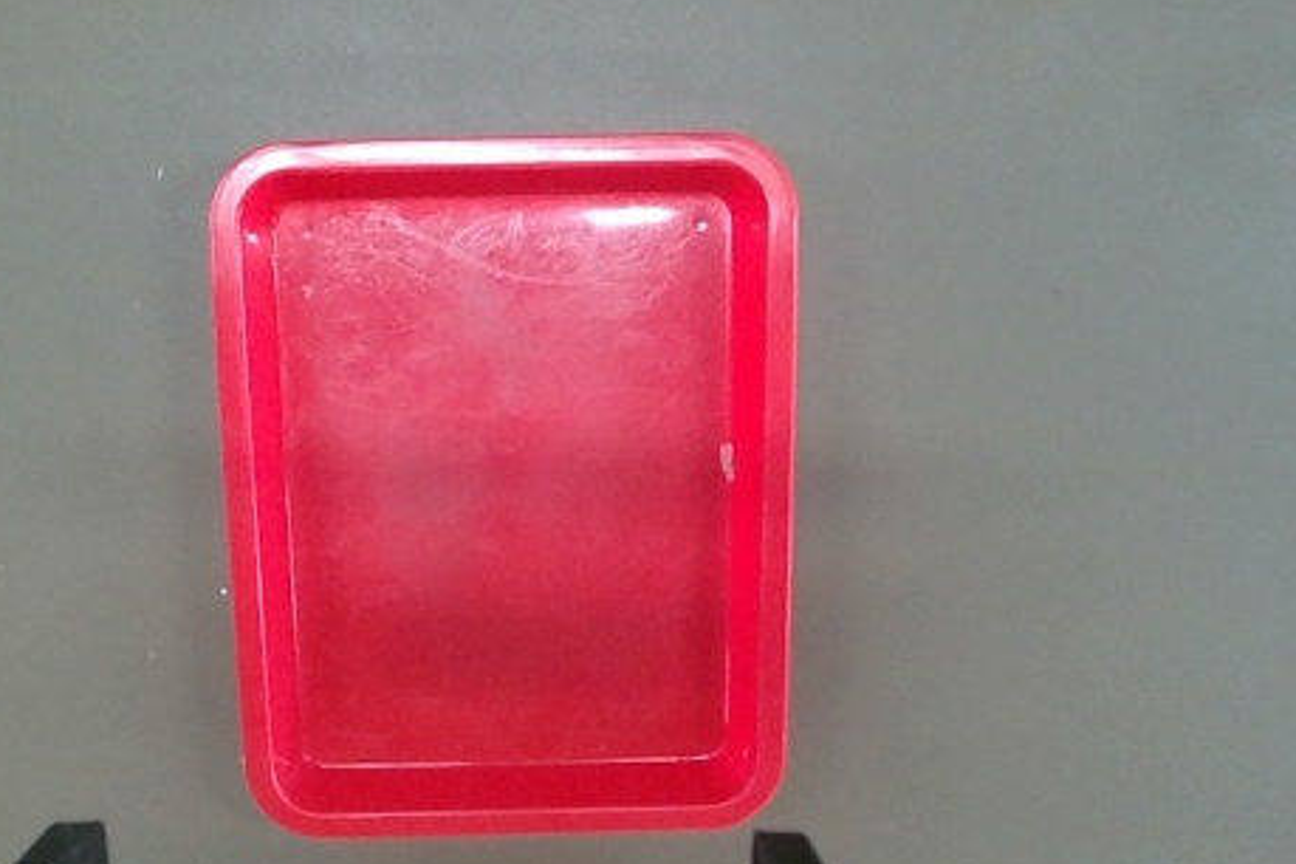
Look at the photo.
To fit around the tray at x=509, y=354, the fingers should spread 269 millimeters.
